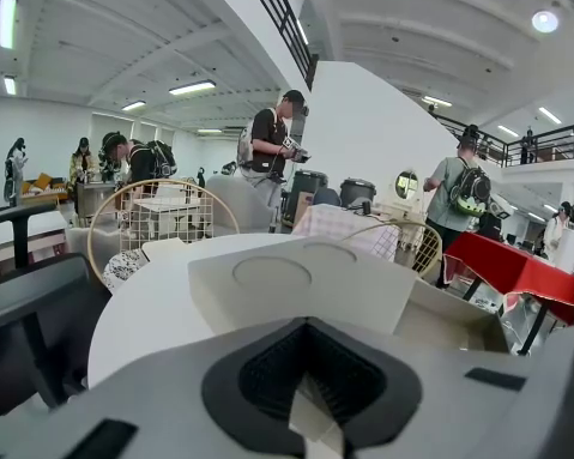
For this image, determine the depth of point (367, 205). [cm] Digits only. 148.4
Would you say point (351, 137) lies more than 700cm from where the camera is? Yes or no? No.
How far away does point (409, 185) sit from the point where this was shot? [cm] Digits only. 301.6
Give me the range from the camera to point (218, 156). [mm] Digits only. 5747
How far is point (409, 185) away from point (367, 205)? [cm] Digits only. 235.7
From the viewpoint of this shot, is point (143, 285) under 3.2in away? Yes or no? No.
